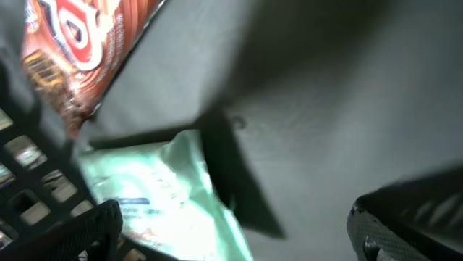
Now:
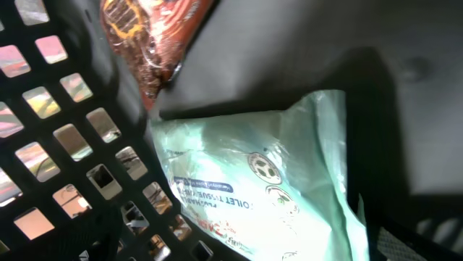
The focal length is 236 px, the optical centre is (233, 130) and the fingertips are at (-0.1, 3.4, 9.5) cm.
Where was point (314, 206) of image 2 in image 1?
[199, 203]
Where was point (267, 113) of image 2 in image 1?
[158, 145]
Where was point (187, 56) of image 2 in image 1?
[104, 99]
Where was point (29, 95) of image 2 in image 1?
out of view
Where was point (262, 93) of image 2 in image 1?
[160, 128]
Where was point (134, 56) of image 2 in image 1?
[55, 99]
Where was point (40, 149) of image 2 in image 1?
out of view
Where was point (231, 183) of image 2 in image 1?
[147, 197]
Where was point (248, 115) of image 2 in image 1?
[146, 146]
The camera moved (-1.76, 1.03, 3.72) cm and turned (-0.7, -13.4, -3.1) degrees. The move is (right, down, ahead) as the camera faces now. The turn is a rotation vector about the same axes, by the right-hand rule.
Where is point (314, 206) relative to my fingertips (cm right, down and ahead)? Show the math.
Same point in image 1: (199, 203)
Lens distortion: small
Corrected for the turn = (199, 203) rotated by (0.7, 13.4, 3.1) degrees = (251, 199)
Shift in x = 251 − 314 = -63 px
Pixels from centre = 251 − 233 = 18 px
Depth = (focal length × move right − pixels from centre × move ahead) / shift = (236 × (-1.76) − 18 × 3.72) / (-63) = (-415.36 − 66.96) / (-63) = -482.32 / (-63) = 7.7 cm
Right of the camera = (x − centre x) × depth / focal length = (314 − 233) × 7.7 / 236 = 2.6 cm
Down from the camera = (y − centre y) × depth / focal length = (206 − 130) × 7.7 / 236 = 2.5 cm
Offset = (right, down, depth) − fingertips = (2.6, 2.5, 7.7) − (-0.1, 3.4, 9.5) = (2.7, -0.9, -1.8) cm
Would closing now pinch that exact spot? maybe
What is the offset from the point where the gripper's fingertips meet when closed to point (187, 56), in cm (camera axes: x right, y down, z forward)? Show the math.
Same point in image 1: (104, 99)
Lens distortion: small
Corrected for the turn = (104, 99) rotated by (0.7, 13.4, 3.1) degrees = (170, 94)
Shift in y = 94 − 56 = 38 px
Pixels from centre = 94 − 130 = -36 px
Depth = (focal length × move down − pixels from centre × move ahead) / shift = (236 × 1.03 − (-36) × 3.72) / 38 = (243.08 − (-133.92)) / 38 = 377 / 38 = 9.9 cm
Right of the camera = (x − centre x) × depth / focal length = (187 − 233) × 9.9 / 236 = -1.9 cm
Down from the camera = (y − centre y) × depth / focal length = (56 − 130) × 9.9 / 236 = -3.1 cm
Offset = (right, down, depth) − fingertips = (-1.9, -3.1, 9.9) − (-0.1, 3.4, 9.5) = (-1.8, -6.5, 0.4) cm
Would closing now pinch that exact spot? no
